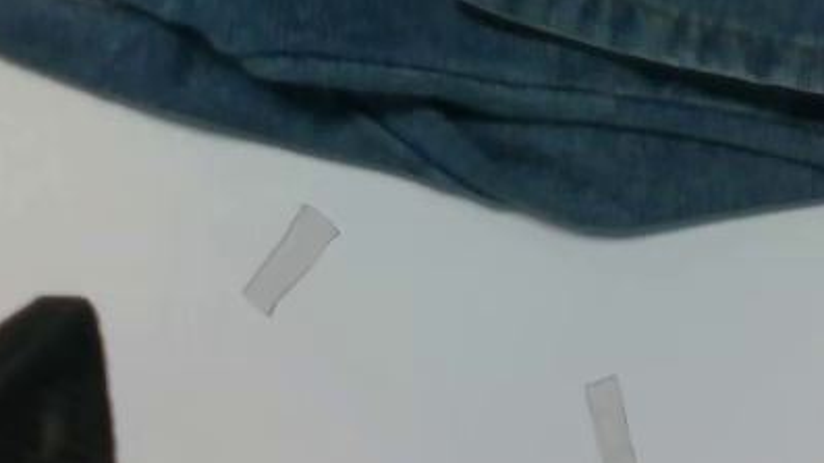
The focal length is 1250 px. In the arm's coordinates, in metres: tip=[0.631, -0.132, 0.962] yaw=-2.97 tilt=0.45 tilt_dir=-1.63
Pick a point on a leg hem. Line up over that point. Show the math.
Leg hem: pixel (712, 48)
Going straight down, the gripper lands at: (470, 217)
Error right in the picture ≈ 0.063 m
Error up in the picture ≈ 0.045 m
Picture right, in the arm's axes = (cos(yaw), sin(yaw)) = (cos(-2.97), sin(-2.97)) = (-0.985, -0.171)
Picture up, in the arm's axes = (-sin(yaw), cos(yaw)) = (0.171, -0.985)
Move = error right × picture right + error up × picture up = 0.063 × (-0.985, -0.171) + 0.045 × (0.171, -0.985) = (-0.054, -0.055) m
New position = tip + move = (0.631, -0.132) + (-0.054, -0.055) = (0.577, -0.187) m
Distance to move = √((-0.054)² + (-0.055)²) = 0.077 m
Already lined up (within 0.02 m)? 0.077 ≥ 0.02, so no
